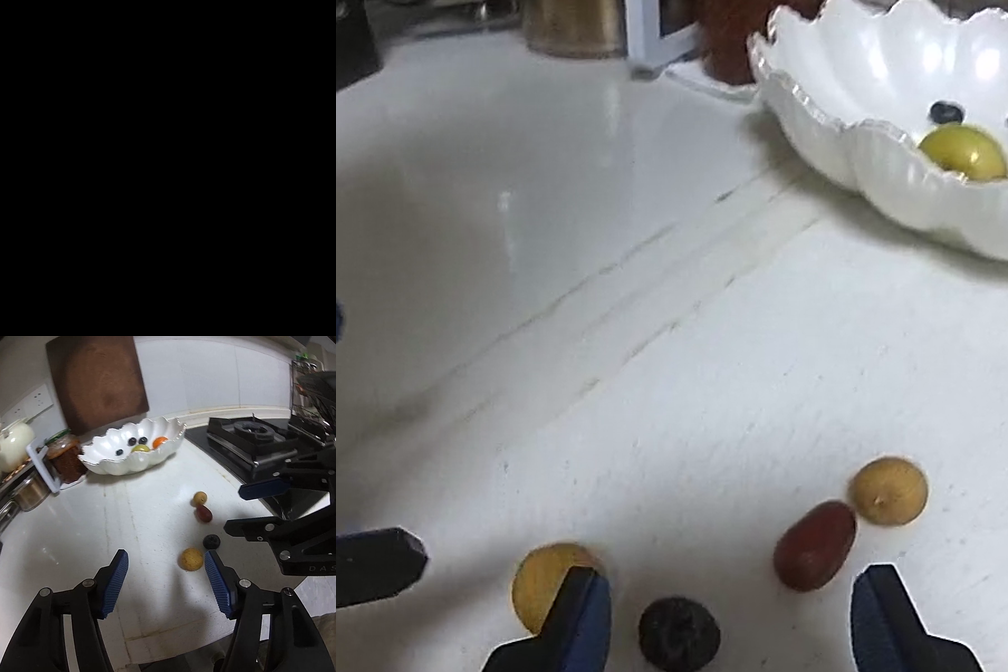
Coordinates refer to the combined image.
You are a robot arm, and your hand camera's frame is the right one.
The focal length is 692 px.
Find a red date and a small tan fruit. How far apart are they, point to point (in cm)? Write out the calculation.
Red date: pixel (816, 546), depth ~ 19.3 cm
Small tan fruit: pixel (891, 490), depth ~ 20.1 cm
Gap in the image plane ~ 2.8 cm
Depth gap = 20.1 - 19.3 = 0.8 cm
Total distance = sqrt(gap in the image plane**2 + depth gap**2) = sqrt(2.8**2 + 0.8**2) = 2.9 cm
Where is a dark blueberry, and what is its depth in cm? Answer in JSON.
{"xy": [678, 635], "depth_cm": 17.3}
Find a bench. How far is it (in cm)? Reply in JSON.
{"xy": [721, 390], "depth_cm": 25.3}
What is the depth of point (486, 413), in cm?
24.2
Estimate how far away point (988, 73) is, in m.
0.423
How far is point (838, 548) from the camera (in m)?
0.194
